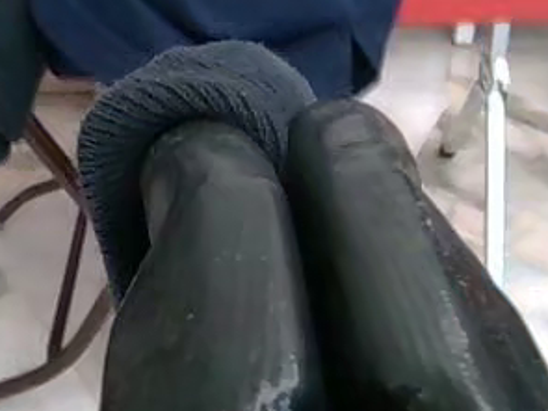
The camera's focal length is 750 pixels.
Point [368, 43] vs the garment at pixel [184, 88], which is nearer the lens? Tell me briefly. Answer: Closer: the garment at pixel [184, 88]
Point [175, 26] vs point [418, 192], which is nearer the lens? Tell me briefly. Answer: Closer: point [418, 192]
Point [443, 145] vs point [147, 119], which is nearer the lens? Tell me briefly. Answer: Closer: point [147, 119]
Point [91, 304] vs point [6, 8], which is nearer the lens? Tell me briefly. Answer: Closer: point [6, 8]
